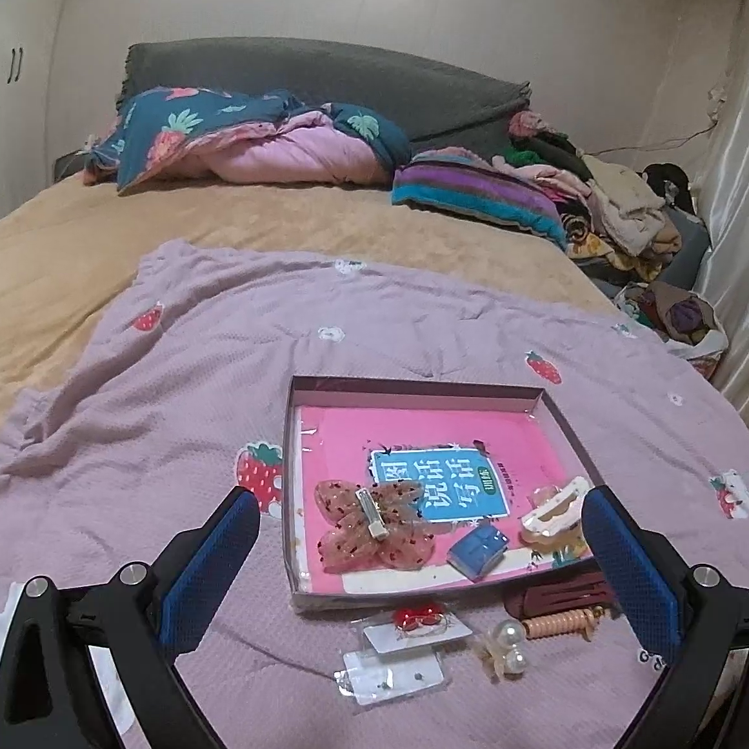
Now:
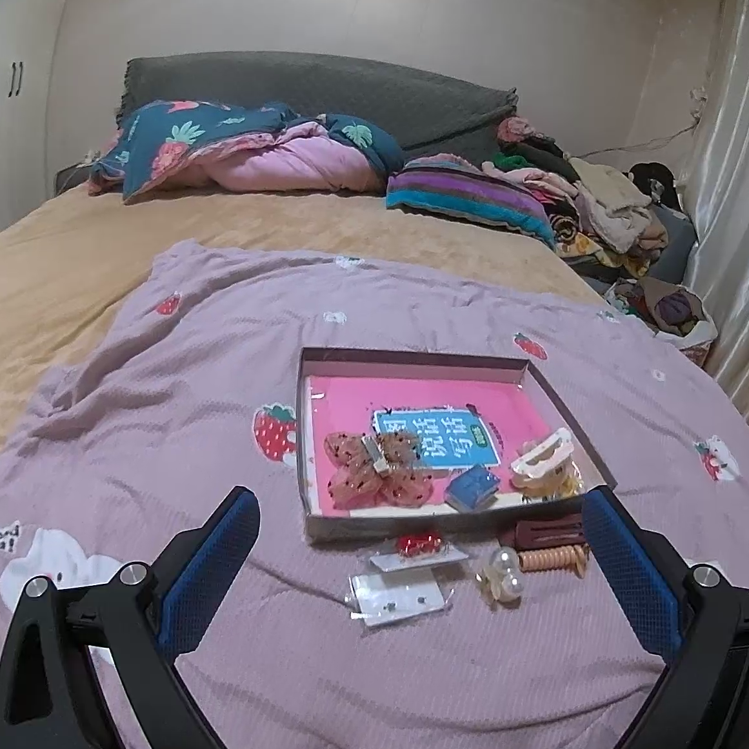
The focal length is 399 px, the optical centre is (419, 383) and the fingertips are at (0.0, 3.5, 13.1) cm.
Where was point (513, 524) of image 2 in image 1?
[521, 589]
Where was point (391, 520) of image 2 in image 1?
[388, 596]
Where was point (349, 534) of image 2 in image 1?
[342, 606]
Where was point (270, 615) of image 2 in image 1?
[256, 692]
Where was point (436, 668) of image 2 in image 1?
[432, 745]
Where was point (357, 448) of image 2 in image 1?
[351, 504]
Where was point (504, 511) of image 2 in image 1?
[512, 580]
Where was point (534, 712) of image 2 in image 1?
out of view
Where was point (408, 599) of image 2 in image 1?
[403, 676]
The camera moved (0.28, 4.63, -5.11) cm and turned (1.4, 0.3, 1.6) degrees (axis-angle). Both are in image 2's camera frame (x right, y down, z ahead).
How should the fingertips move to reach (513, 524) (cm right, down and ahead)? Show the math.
In image 1: (521, 589)
Lens distortion: too large to triangulate
Estimated depth ~ 33.8 cm
Right of the camera ~ 8.5 cm
Down from the camera ~ 12.7 cm
Offset = (right, down, depth) - fingertips = (8.5, 12.7, 33.8) - (0.0, 3.5, 13.1) = (8.5, 9.2, 20.7) cm
Is that point where the fingertips would close? no
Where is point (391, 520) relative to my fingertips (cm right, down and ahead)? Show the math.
In image 1: (388, 596)
Lens distortion: too large to triangulate
Estimated depth ~ 28.9 cm
Right of the camera ~ -2.1 cm
Down from the camera ~ 10.4 cm
Offset = (right, down, depth) - fingertips = (-2.1, 10.4, 28.9) - (0.0, 3.5, 13.1) = (-2.1, 6.9, 15.8) cm
Is that point where the fingertips would close? no
